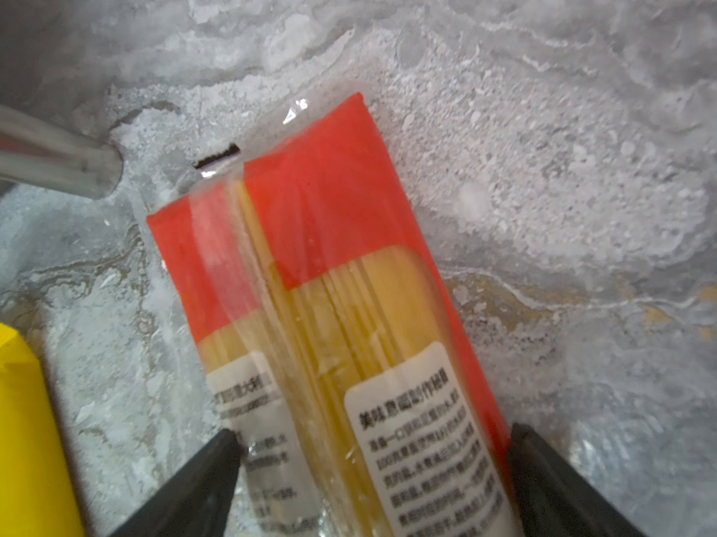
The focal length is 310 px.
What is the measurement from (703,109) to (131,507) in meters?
0.26

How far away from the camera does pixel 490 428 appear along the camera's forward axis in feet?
0.30

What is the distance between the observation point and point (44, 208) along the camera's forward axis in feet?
0.54

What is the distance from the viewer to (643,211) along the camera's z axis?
91 mm

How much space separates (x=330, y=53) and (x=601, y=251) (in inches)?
4.63

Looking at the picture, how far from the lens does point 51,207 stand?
0.16 metres

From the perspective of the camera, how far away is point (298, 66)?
127 mm

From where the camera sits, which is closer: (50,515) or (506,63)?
(506,63)

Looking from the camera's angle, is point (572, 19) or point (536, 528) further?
point (572, 19)

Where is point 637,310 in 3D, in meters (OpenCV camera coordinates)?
(0.085, 0.012, 0.090)

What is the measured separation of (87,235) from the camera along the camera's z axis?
0.16m

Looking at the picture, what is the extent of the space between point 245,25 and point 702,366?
7.76 inches

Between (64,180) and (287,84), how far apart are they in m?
0.10

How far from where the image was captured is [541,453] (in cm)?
7.5

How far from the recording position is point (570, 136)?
0.10m

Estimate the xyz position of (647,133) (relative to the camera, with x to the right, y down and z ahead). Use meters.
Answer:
(0.089, -0.039, 0.091)

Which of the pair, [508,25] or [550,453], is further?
[508,25]
